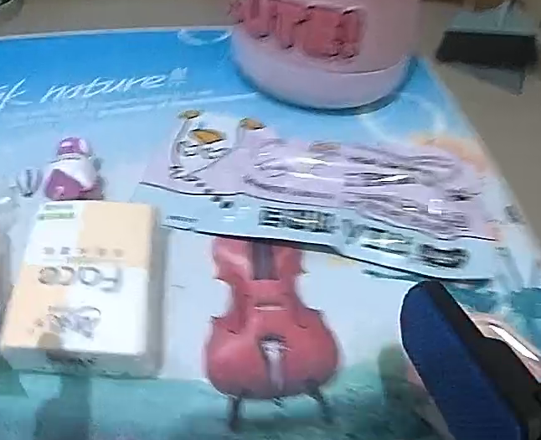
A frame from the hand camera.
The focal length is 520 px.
pixel (48, 29) distance from lens ... 134.2 centimeters
viewer distance to pixel (296, 320) ... 18.1 centimeters
pixel (310, 43) depth value ... 22.7 centimeters
lens-to-pixel (2, 32) distance ... 131.5 centimeters
pixel (198, 429) camera depth ... 15.0 centimeters
